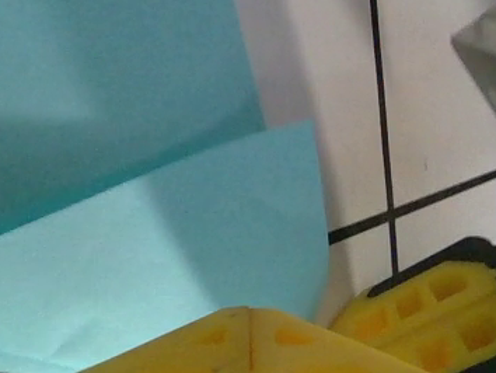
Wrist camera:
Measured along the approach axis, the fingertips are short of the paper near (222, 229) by 4 cm.
